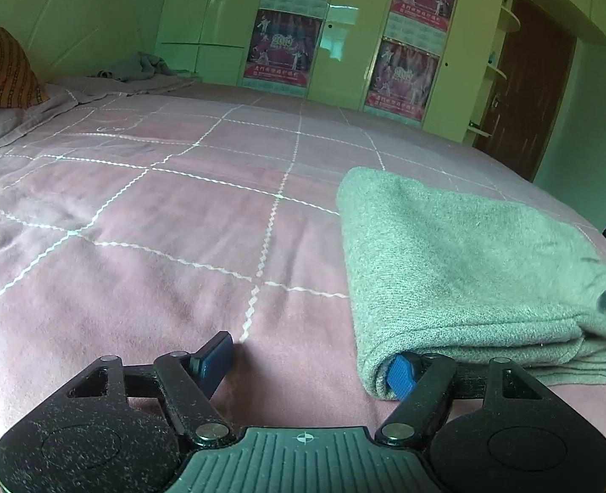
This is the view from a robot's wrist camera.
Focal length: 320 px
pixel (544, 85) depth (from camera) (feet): 7.0
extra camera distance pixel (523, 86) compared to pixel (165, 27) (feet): 1.9
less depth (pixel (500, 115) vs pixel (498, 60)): pixel (498, 60)
